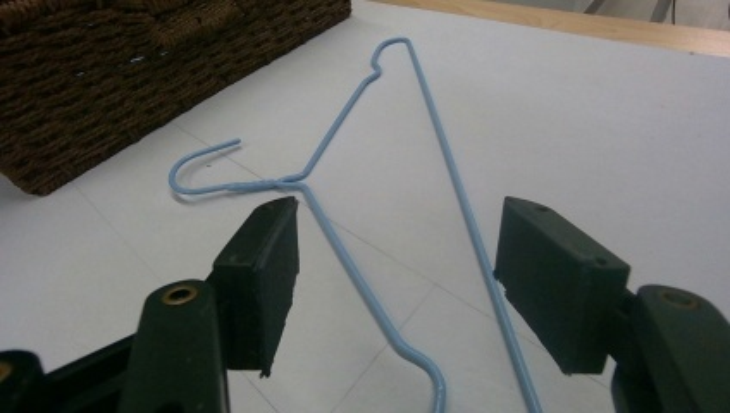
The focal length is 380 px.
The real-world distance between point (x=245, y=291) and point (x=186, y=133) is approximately 29.2 cm.
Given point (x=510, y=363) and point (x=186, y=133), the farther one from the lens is point (x=186, y=133).
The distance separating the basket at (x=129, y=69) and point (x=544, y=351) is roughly 34.6 cm.
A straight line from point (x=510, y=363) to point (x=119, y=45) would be 33.7 cm long.
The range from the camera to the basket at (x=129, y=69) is 29.9 cm.
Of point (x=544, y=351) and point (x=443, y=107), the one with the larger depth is point (x=443, y=107).
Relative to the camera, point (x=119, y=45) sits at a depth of 28.3 cm.
